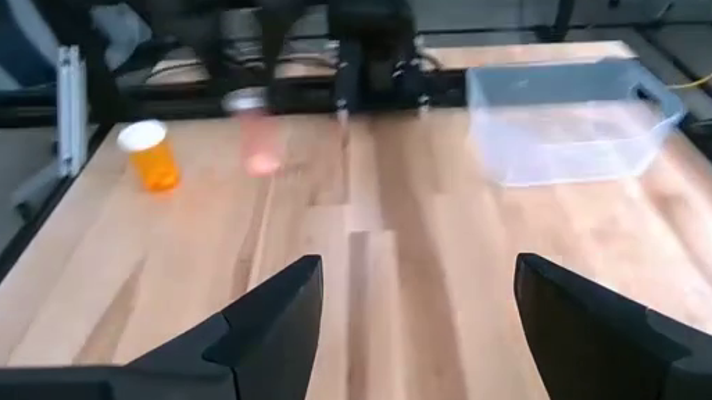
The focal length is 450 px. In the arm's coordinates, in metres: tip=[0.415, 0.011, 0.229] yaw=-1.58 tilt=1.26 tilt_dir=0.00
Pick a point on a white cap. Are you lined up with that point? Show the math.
White cap: pixel (143, 134)
Going straight down, the gripper lands: below the picture
Gap right in the picture ≈ -0.257 m
Gap up in the picture ≈ 0.320 m
Picture right, in the arm's axes = (cos(yaw), sin(yaw)) = (cos(-1.58), sin(-1.58)) = (-0.009, -1.000)
Picture up, in the arm's axes = (-sin(yaw), cos(yaw)) = (1.000, -0.009)
Move = gap right · picture right + gap up · picture up = -0.257 · (-0.009, -1.000) + 0.320 · (1.000, -0.009) = (0.322, 0.254) m
Goal = tip + move = (0.415, 0.011) + (0.322, 0.254) = (0.737, 0.265) m
Distance to move = √(0.322² + 0.254²) = 0.410 m
Lined up (within 0.02 m)? 0.410 ≥ 0.02, so no
